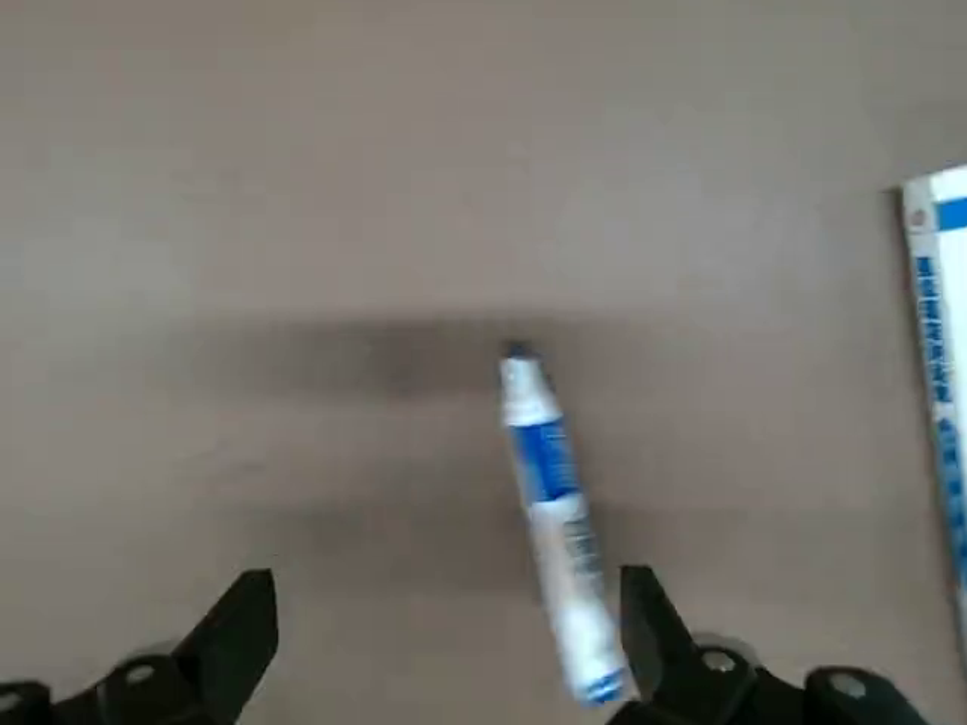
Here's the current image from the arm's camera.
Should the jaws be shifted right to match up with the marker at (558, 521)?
yes
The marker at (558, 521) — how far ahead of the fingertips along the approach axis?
Still 5.8 centimetres.
